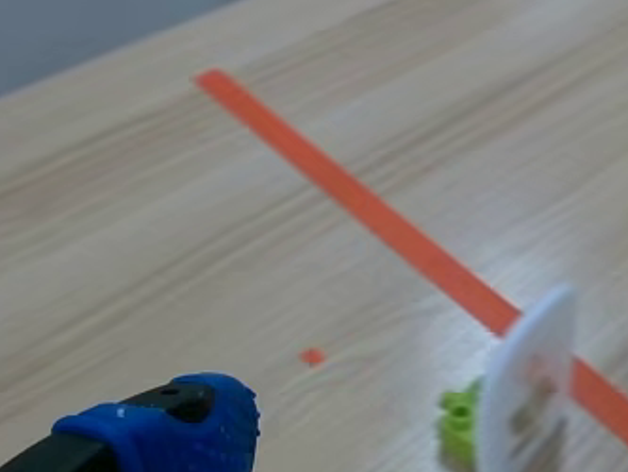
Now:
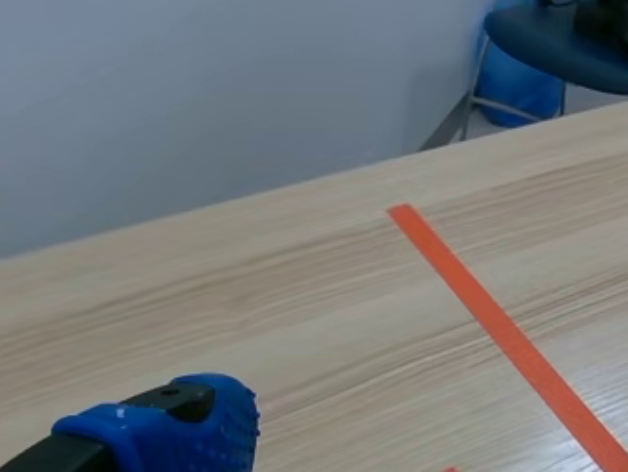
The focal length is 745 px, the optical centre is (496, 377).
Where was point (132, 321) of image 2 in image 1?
out of view
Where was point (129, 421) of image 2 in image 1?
on the gripper
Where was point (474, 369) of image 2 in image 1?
[319, 237]
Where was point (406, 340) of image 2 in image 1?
[238, 221]
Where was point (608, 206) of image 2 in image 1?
[443, 36]
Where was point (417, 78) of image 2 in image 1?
out of view
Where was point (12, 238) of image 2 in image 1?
out of view
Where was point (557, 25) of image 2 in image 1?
out of view
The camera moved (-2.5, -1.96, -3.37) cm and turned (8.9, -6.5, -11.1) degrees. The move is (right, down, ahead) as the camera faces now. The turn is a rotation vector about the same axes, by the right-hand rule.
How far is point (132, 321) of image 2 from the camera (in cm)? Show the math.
Same point in image 1: out of view, so can't triangulate
Depth by eye: about 45.5 cm
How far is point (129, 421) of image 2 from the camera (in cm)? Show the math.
Same point in image 1: it moves with the camera, so can't triangulate
Depth by eye: about 8.8 cm
